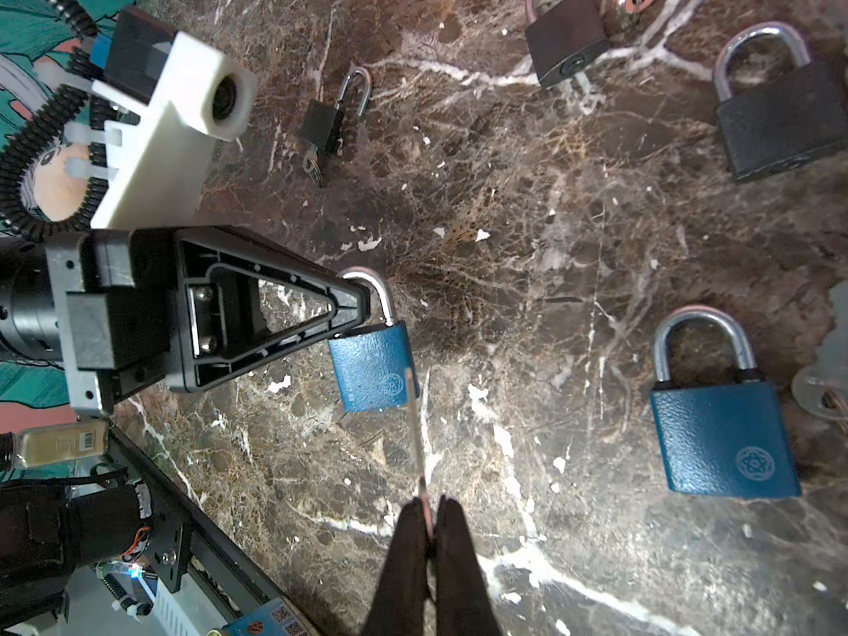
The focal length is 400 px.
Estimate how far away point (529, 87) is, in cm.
20.2
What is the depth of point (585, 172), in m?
0.182
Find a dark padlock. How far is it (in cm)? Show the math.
Position in the image: (789, 123)
Edges: (760, 23), (799, 165)
Apparent size = √((799 − 760)² + (165 − 23)²) = 147 px
Actual size ≈ 5.1 cm
Depth = focal length × actual size / apparent size = 400 × 5.1 / 147 = 13.9 cm
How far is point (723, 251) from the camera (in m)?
0.150
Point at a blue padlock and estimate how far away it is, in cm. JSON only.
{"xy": [726, 451], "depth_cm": 13.4}
